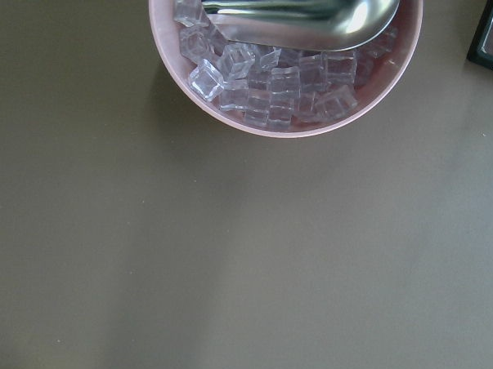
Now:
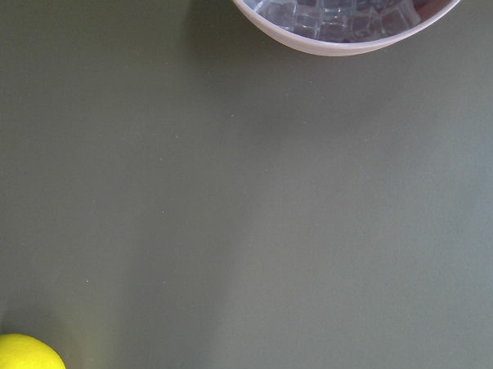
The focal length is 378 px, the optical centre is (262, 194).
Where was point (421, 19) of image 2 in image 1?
[358, 102]
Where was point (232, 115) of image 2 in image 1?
[195, 180]
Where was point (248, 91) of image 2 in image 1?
[210, 158]
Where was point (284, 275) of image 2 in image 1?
[246, 329]
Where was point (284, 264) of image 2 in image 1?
[247, 319]
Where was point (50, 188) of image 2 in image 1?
[22, 253]
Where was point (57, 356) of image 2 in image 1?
out of view
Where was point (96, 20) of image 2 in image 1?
[66, 94]
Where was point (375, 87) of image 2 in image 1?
[326, 153]
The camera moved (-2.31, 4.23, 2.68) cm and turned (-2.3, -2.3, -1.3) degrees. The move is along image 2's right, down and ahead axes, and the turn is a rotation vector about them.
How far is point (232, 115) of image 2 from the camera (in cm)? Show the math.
Same point in image 1: (195, 180)
Lens distortion: small
Without the rotation = (195, 180) rotated by (2.3, 2.3, 1.3) degrees = (211, 164)
Parallax in y = 164 - 115 = 49 px
Pixels from centre = 164 - 194 = -30 px
Depth = (focal length · move down - pixels from centre · move ahead) / parallax = (378 · 4.23 - (-30) · 2.68) / 49 = (1598.94 - (-80.4)) / 49 = 1679.34 / 49 = 34.3 cm
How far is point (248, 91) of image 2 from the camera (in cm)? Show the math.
Same point in image 1: (210, 158)
Lens distortion: small
Without the rotation = (210, 158) rotated by (2.3, 2.3, 1.3) degrees = (226, 142)
Parallax in y = 142 - 91 = 51 px
Pixels from centre = 142 - 194 = -52 px
Depth = (focal length · move down - pixels from centre · move ahead) / parallax = (378 · 4.23 - (-52) · 2.68) / 51 = (1598.94 - (-139.36)) / 51 = 1738.3 / 51 = 34.1 cm
